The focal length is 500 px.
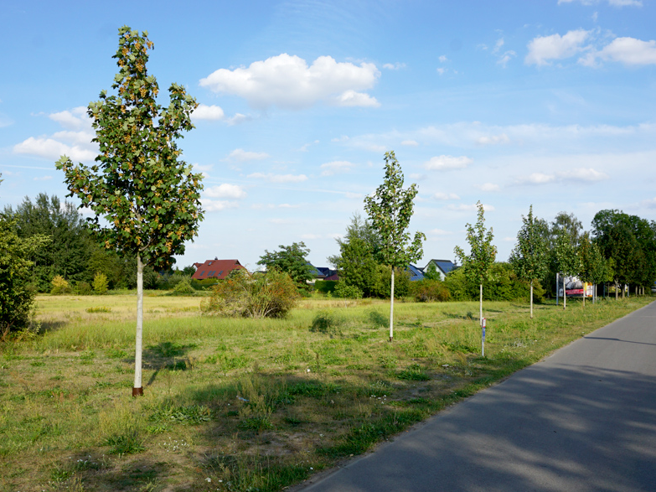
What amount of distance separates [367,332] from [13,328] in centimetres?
1261

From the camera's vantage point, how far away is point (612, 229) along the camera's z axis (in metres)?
59.3

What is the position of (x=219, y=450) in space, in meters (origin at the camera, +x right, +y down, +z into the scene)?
(-1.30, 2.47, 6.16)

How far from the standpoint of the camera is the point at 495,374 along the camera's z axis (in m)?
11.0

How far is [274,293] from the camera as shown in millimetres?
25642

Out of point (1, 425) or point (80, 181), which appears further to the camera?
point (80, 181)

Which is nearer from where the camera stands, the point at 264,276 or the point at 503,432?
the point at 503,432

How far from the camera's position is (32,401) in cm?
904

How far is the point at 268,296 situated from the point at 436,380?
51.6 feet

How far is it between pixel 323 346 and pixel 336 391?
6906 millimetres

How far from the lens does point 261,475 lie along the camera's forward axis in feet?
16.8

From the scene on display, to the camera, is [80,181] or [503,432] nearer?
[503,432]

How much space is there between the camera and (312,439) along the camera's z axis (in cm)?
660

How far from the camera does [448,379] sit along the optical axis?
10793 millimetres

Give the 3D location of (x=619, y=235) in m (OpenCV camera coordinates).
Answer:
(34.37, -1.17, 57.95)

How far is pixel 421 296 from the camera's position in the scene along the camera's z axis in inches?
2058

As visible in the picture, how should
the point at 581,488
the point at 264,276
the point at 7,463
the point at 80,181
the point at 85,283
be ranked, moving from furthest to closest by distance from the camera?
the point at 85,283 → the point at 264,276 → the point at 80,181 → the point at 7,463 → the point at 581,488

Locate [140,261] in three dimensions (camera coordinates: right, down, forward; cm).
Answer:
(-343, 29, 942)

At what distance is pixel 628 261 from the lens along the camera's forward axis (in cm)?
5659

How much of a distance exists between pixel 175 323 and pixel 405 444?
57.8 feet

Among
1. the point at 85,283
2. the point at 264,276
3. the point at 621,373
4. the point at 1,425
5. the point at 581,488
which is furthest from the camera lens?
the point at 85,283

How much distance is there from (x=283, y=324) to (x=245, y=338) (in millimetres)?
4136

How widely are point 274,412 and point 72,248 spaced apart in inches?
2697
